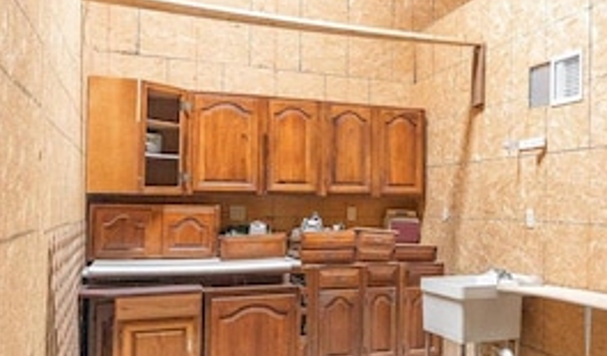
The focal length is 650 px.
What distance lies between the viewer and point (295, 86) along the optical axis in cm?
547

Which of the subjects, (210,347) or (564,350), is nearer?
(564,350)

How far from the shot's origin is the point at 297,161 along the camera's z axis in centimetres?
504

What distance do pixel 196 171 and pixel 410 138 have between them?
1.69 m

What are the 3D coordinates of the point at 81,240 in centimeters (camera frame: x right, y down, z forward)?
(-131, 39, 433)

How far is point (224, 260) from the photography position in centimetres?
464

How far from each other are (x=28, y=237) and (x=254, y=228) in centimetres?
297

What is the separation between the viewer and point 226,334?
13.6 ft

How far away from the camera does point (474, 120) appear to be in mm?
4502

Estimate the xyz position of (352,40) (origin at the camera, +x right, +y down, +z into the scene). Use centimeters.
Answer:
(46, -116, 558)

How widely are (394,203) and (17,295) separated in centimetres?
408

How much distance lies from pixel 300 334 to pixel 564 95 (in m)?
2.32

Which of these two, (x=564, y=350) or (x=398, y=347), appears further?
(x=398, y=347)

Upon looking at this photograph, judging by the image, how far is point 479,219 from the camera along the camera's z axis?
14.5 ft

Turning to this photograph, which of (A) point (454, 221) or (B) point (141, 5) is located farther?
(A) point (454, 221)

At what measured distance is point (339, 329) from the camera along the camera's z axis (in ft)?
15.5

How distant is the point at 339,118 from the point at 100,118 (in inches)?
66.1

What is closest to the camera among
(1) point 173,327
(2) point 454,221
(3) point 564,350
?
(3) point 564,350

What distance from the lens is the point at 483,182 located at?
4350mm

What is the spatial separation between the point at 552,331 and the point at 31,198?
2.73 metres

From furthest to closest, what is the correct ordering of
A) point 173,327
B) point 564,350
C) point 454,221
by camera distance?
point 454,221 → point 173,327 → point 564,350

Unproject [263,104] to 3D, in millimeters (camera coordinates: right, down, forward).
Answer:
(-252, -534, 4963)

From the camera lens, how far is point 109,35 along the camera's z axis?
5098mm
